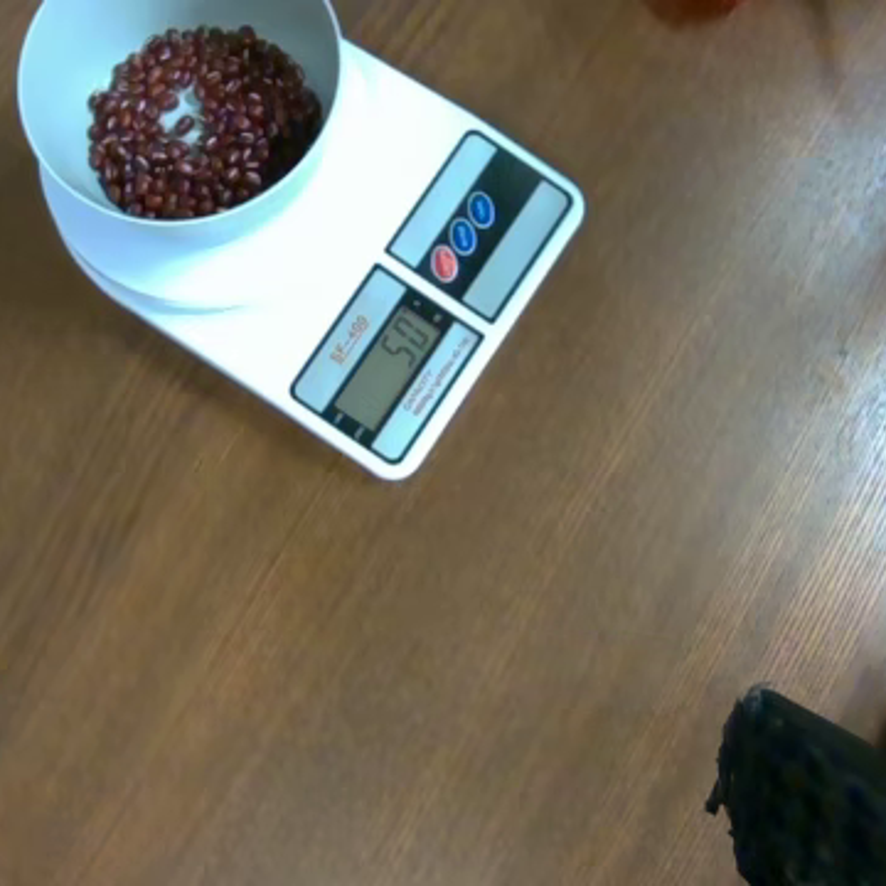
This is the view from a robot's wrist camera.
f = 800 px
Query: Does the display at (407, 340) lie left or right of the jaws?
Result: Right
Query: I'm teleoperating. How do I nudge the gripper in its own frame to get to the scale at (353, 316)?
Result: Left 4 mm, then down 28 mm, then forward 256 mm
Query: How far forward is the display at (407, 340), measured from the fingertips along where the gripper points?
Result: Roughly 252 mm
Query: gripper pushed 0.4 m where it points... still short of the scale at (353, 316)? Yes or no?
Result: No
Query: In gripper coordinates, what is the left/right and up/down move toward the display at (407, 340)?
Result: Right 19 mm, then down 38 mm
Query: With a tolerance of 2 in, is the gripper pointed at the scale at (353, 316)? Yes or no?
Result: Yes
